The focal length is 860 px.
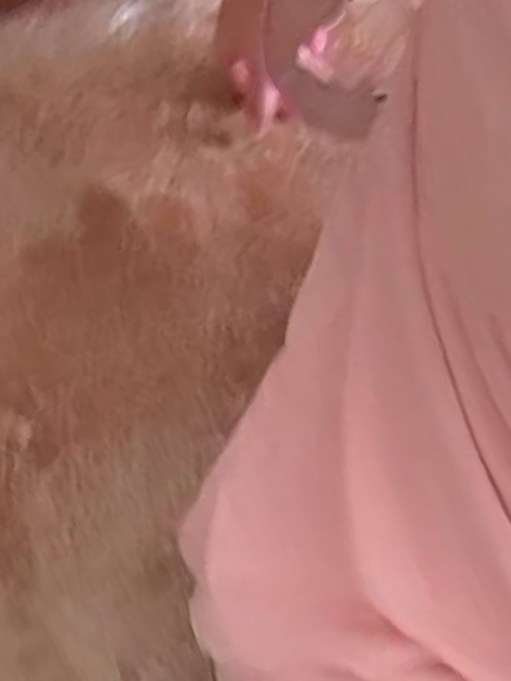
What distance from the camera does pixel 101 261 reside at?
0.563 meters

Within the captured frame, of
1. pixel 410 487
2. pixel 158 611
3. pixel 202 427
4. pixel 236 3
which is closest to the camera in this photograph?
pixel 410 487

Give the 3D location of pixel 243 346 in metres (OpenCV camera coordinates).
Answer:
(-0.008, 0.004, 0.540)

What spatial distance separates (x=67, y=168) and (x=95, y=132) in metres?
0.035

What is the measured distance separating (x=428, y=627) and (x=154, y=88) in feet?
1.441

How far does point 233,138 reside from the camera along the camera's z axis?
61.8cm

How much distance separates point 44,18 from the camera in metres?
0.656

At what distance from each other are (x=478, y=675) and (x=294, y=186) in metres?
0.357

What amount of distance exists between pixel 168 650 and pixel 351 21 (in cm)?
33.4

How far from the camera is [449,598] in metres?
0.350

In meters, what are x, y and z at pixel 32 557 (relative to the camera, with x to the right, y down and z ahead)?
(-0.125, 0.121, 0.476)

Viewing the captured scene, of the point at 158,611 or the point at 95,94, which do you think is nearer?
the point at 158,611

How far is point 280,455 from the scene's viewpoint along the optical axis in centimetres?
35.0

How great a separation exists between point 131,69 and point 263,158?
0.409 feet

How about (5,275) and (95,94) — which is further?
(95,94)

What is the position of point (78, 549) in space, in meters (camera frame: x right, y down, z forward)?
(-0.100, 0.118, 0.480)

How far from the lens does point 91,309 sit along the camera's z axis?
550 millimetres

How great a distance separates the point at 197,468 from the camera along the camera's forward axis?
1.656ft

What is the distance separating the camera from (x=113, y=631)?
46.0 centimetres

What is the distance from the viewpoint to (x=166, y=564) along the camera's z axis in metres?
0.479

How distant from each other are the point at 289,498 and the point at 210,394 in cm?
18.6

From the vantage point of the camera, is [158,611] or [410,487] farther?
[158,611]

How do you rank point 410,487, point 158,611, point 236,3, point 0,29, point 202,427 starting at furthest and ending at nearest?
1. point 0,29
2. point 236,3
3. point 202,427
4. point 158,611
5. point 410,487
